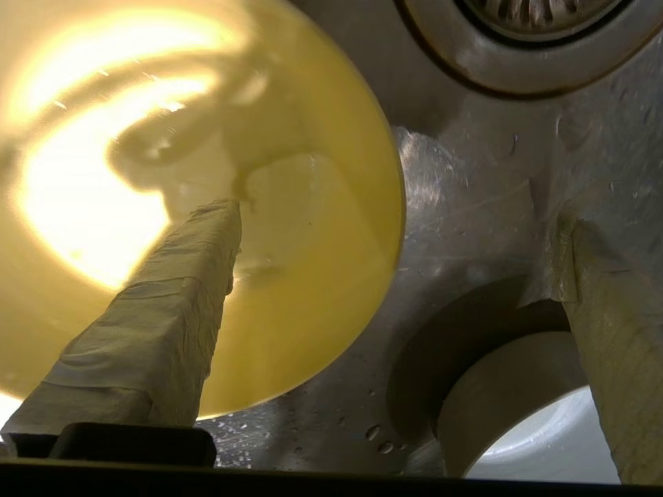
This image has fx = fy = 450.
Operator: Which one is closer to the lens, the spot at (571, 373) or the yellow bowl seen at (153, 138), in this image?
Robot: the yellow bowl seen at (153, 138)
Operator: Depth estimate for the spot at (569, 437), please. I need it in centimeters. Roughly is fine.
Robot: about 26 centimeters
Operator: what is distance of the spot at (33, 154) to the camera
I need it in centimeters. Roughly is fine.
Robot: about 14 centimeters
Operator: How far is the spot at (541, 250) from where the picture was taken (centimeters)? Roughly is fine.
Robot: about 20 centimeters
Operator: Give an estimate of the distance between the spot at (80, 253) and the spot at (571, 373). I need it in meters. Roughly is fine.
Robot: about 0.21 meters
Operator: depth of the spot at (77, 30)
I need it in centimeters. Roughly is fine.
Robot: about 13 centimeters
